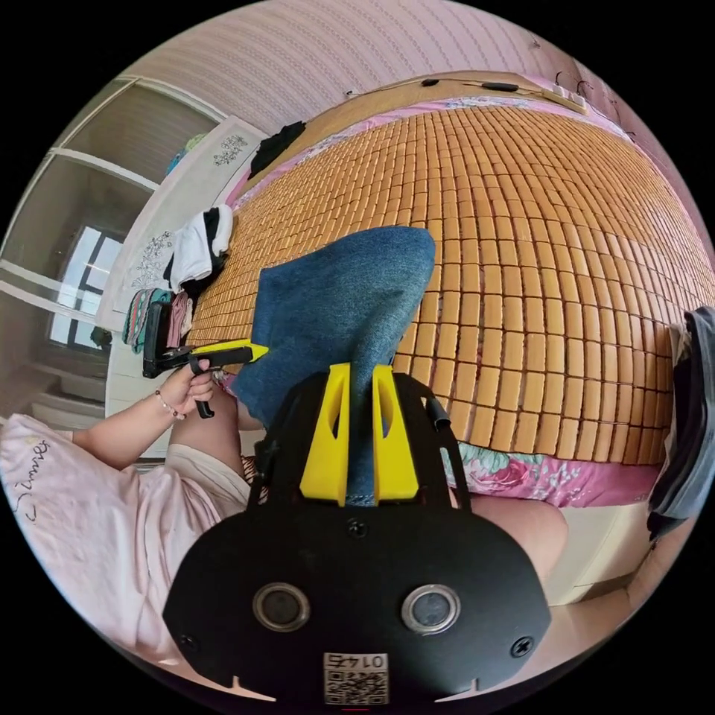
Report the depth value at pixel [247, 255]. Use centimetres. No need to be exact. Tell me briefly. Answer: 56 centimeters, roughly.
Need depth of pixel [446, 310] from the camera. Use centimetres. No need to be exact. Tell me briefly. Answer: Its depth is about 22 centimeters.
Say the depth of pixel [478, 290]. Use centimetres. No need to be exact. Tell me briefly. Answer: Close to 21 centimeters.
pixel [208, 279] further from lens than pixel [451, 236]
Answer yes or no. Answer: yes
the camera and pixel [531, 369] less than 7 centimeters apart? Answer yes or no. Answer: no
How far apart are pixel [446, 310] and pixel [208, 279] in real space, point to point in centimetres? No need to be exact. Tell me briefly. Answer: Around 90 centimeters.
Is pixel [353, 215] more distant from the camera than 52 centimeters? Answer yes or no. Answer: no
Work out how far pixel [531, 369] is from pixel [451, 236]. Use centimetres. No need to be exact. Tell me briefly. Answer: About 20 centimeters apart.
